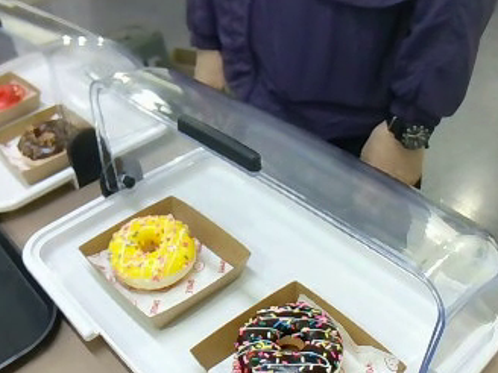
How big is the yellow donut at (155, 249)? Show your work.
True span ≈ 9.0 cm
Edges: (110, 252), (196, 252)
Apparent span = 196 − 110 = 86 px
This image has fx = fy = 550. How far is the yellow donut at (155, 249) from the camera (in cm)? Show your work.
Distance = focal length × true span ÷ apparent span = 550 × 9.0 ÷ 86 = 57.6 cm
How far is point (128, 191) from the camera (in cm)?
65.1
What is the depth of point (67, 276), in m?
0.583
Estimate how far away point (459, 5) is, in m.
0.577
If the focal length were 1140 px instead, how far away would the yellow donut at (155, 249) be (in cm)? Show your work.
Distance = focal length × true span ÷ apparent span = 1140 × 9.0 ÷ 86 = 119.3 cm
